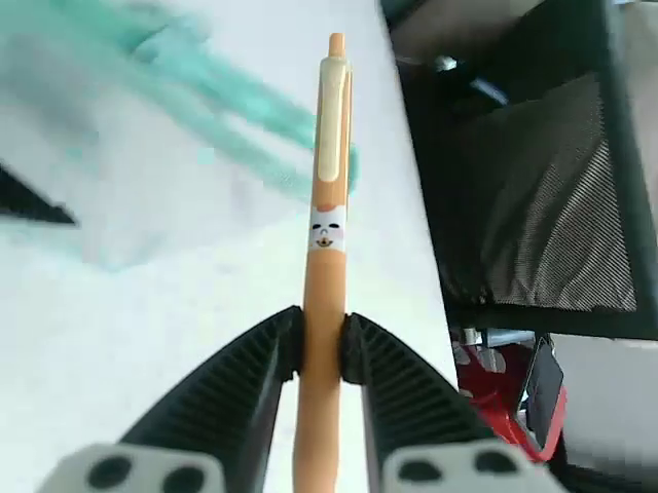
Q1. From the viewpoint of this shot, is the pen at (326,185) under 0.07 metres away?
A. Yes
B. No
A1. B

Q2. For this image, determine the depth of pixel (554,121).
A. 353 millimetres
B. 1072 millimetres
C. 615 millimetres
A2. C

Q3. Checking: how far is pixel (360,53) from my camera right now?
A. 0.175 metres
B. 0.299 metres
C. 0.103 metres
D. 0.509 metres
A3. D

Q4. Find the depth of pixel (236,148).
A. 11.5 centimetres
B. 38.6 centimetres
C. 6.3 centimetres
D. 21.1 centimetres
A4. B

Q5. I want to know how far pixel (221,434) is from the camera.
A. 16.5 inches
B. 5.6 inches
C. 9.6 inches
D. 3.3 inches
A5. D

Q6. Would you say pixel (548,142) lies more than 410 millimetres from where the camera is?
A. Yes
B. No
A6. A

